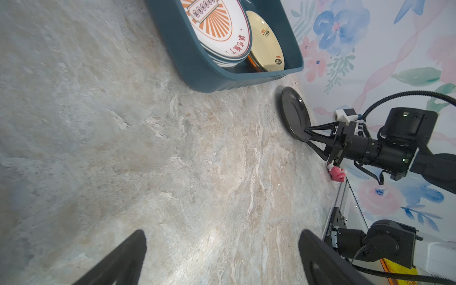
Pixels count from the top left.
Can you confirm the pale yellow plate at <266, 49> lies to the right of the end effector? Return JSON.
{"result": true}
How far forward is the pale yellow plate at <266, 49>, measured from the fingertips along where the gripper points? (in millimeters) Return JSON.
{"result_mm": 405}
